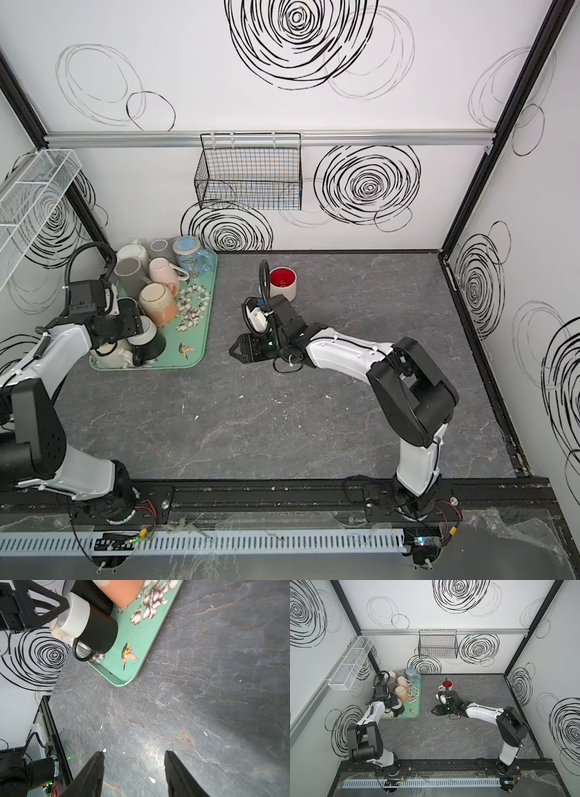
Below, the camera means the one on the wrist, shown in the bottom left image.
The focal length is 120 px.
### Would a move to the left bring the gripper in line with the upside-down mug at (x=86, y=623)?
Yes.

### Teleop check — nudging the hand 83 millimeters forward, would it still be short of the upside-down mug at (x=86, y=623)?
Yes.

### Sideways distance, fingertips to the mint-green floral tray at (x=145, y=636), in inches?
Close to 0.9 inches to the right.

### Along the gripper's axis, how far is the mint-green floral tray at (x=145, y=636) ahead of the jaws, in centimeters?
About 18.9 centimeters, forward only.

